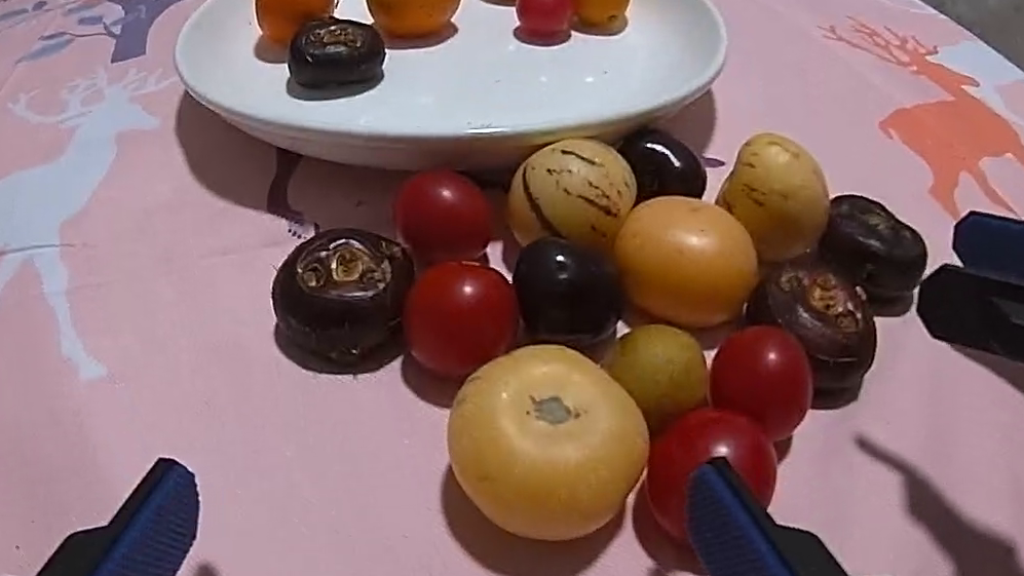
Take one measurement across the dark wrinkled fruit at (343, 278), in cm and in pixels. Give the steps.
Physical size ≈ 3.9 cm
Opposite edges: (324, 361), (355, 229)
Apparent size = √((355 - 324)² + (361 - 229)²) = 136 px
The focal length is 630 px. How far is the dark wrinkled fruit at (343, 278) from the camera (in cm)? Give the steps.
Distance = focal length × physical size / apparent size = 630 × 3.9 / 136 = 18.1 cm
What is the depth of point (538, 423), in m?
0.124
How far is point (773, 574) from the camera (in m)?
0.075
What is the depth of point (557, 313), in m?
0.162
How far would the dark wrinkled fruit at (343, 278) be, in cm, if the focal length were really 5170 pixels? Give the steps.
Distance = focal length × physical size / apparent size = 5170 × 3.9 / 136 = 148.3 cm
